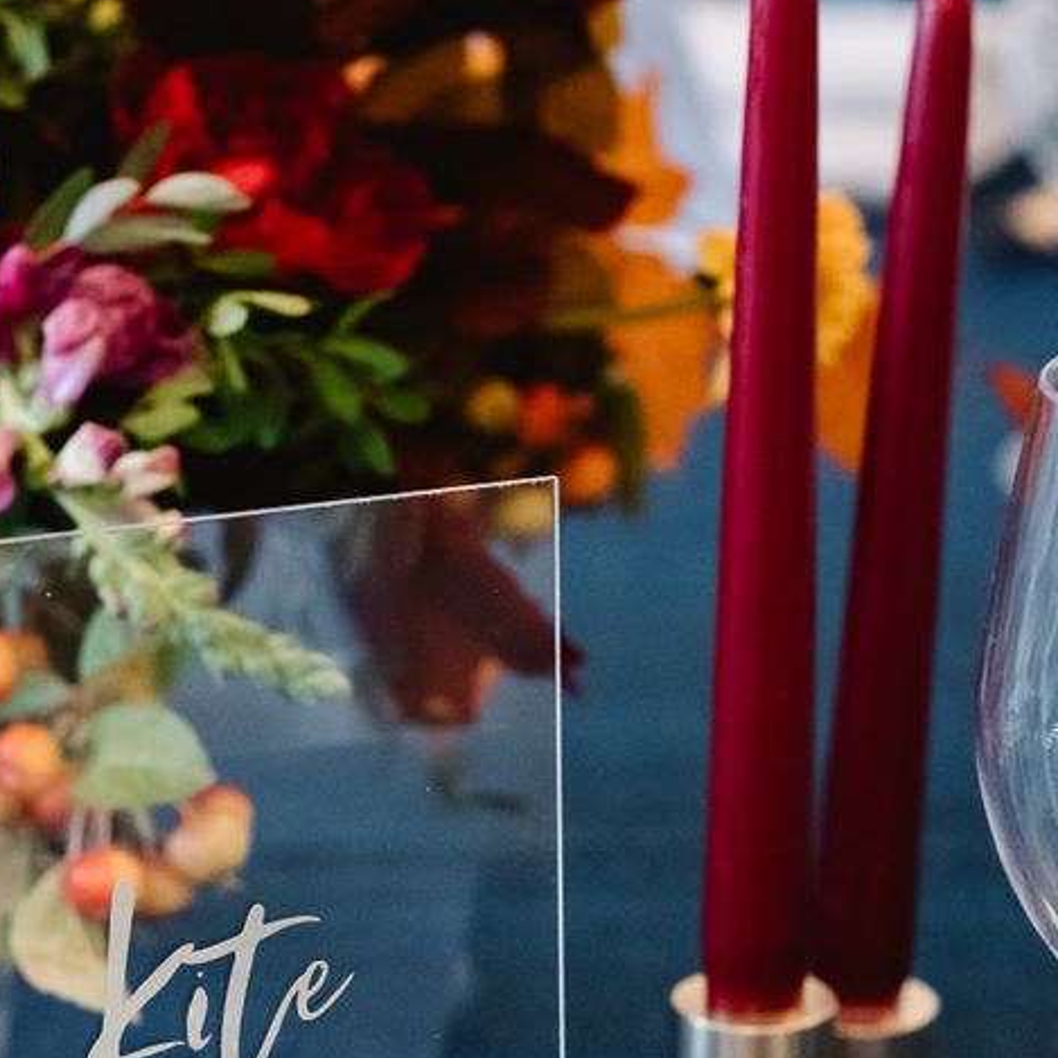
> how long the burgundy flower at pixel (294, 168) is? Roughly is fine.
Maybe 3 inches.
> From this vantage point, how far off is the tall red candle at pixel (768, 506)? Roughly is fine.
Its depth is about 31 inches.
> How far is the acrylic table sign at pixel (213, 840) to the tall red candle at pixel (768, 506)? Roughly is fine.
Straight line: 5 inches.
